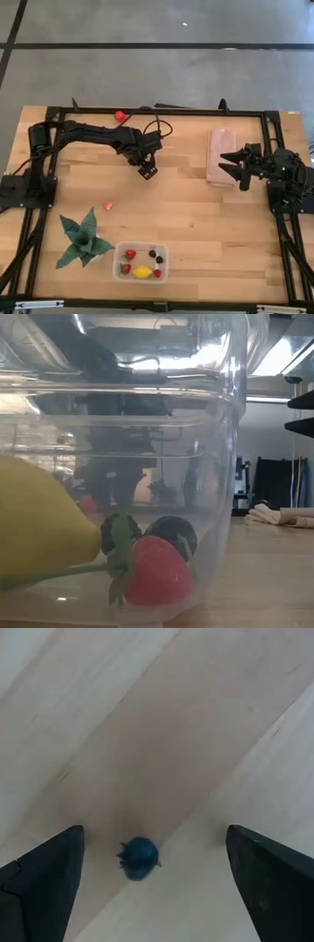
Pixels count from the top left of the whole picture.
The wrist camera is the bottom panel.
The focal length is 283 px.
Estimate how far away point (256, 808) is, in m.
0.111
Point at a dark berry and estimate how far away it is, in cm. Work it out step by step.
Position in the image: (140, 856)
Opposite edges: (131, 839), (147, 876)
Size in the image = √((147 − 131)² + (876 − 839)²) = 40 px
Real size ≈ 1.6 cm
Depth = focal length × real size ÷ size in the image = 283 × 1.6 ÷ 40 = 11.3 cm
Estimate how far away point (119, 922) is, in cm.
11.7
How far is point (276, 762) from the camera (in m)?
0.108
